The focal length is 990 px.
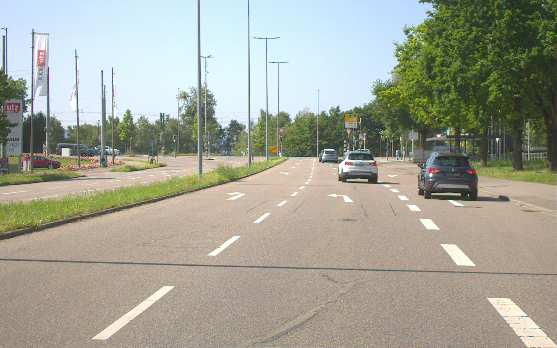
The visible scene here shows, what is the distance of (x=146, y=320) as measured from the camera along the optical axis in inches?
354

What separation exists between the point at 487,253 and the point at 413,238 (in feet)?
7.33

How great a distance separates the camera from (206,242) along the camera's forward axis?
15799mm

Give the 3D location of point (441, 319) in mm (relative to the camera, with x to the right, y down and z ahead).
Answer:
(1522, 1370, 9184)

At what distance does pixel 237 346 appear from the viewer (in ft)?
25.8

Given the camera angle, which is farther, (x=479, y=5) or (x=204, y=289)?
(x=479, y=5)

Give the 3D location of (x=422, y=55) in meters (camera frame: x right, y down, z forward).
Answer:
(10.82, -8.52, 73.89)

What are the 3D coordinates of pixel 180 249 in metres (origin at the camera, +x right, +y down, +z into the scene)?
(-1.42, 1.16, 14.70)

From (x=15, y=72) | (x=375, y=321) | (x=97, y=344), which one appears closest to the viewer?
(x=97, y=344)

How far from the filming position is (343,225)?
1962 centimetres

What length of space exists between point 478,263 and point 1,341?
7.78 m

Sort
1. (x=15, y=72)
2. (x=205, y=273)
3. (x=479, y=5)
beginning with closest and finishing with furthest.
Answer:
(x=205, y=273), (x=479, y=5), (x=15, y=72)

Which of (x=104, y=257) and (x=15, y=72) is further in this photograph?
(x=15, y=72)

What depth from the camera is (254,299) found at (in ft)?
33.4

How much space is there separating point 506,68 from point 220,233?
42.9 meters

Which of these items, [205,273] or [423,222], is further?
[423,222]

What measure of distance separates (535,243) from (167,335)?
33.5 feet

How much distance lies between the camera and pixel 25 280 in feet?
36.4

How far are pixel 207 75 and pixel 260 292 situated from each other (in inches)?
1280

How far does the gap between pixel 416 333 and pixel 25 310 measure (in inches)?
142

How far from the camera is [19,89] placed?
66.9m

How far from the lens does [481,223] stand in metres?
21.1

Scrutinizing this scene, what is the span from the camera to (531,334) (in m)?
8.45
